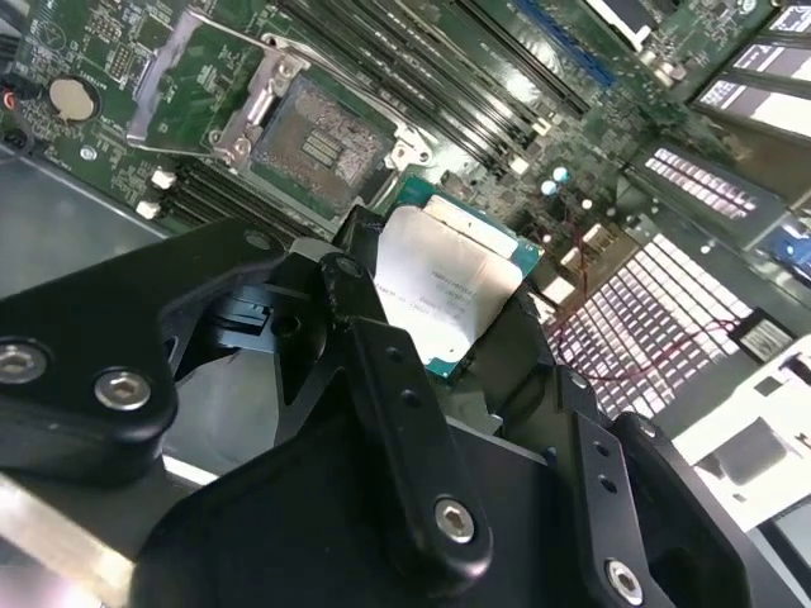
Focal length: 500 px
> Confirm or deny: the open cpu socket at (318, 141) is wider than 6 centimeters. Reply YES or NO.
YES
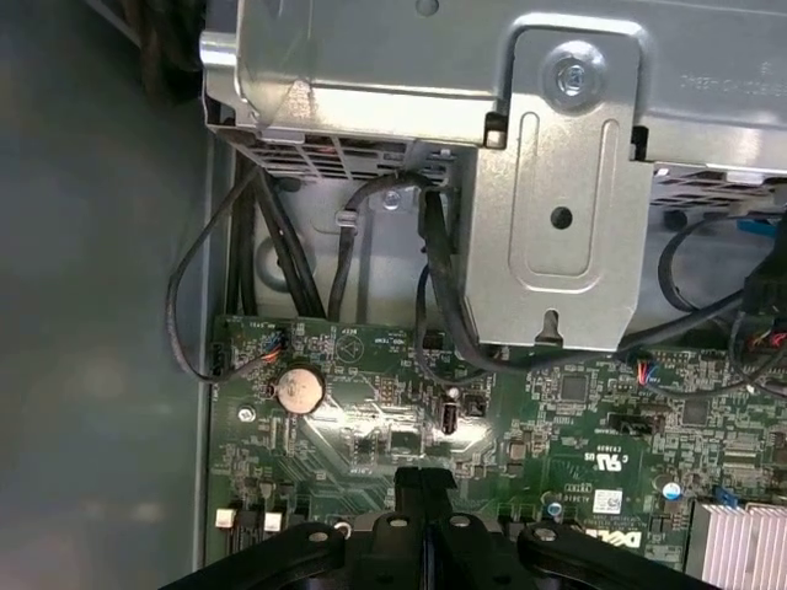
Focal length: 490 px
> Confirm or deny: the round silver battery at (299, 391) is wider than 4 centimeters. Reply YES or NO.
NO
